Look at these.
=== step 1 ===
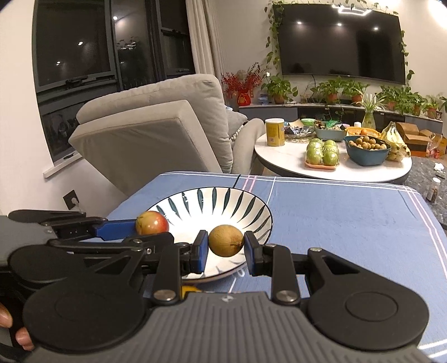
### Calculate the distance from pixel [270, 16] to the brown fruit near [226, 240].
2730 mm.

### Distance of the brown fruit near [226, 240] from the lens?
130 mm.

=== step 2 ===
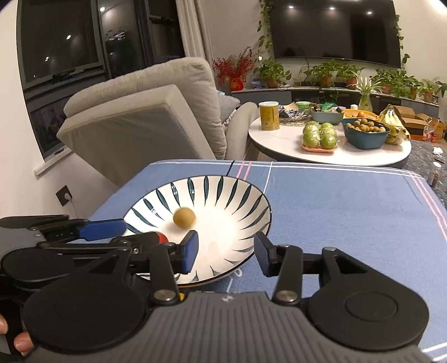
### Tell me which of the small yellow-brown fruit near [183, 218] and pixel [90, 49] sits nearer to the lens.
The small yellow-brown fruit near [183, 218].

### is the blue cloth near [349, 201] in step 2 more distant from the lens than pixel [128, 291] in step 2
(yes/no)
Yes.

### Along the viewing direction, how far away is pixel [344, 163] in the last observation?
562 mm.

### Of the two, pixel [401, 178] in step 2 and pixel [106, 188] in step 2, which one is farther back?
Pixel [106, 188] in step 2.

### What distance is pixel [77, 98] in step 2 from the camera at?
572 mm.

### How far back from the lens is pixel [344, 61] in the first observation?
1794 mm.

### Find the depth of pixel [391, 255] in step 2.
167 mm.

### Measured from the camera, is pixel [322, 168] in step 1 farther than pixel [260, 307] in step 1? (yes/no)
Yes.

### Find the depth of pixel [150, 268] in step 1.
82 mm.

